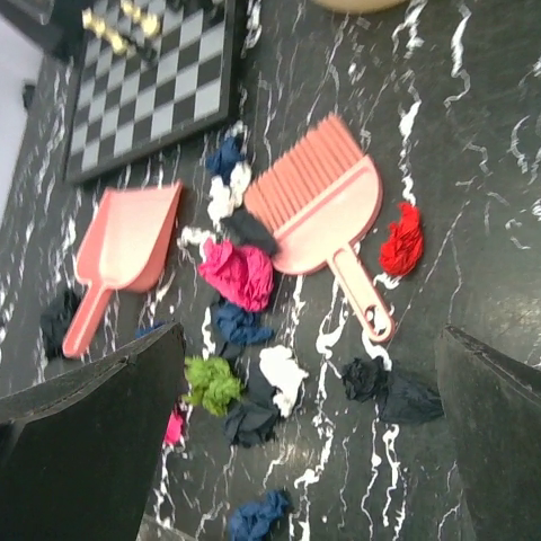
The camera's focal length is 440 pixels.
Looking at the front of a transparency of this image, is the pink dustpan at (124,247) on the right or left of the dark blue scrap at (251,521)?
Left
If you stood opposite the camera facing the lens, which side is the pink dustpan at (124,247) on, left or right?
Right
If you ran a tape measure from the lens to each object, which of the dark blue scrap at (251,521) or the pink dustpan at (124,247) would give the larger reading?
The pink dustpan
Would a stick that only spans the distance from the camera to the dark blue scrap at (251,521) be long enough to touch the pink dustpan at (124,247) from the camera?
No
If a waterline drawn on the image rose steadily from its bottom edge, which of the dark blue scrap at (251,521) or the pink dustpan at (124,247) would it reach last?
The pink dustpan
